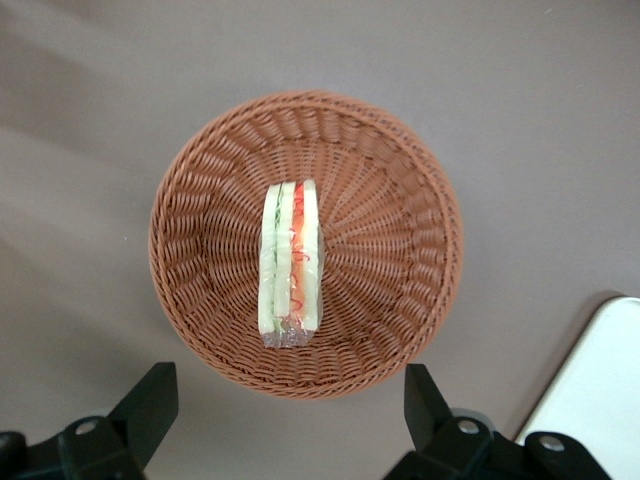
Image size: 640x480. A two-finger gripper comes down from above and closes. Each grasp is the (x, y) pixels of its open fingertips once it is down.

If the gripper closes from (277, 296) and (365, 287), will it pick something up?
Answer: No

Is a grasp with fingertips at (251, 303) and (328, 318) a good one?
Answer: Yes

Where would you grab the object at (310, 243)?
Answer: [[247, 258], [329, 255]]

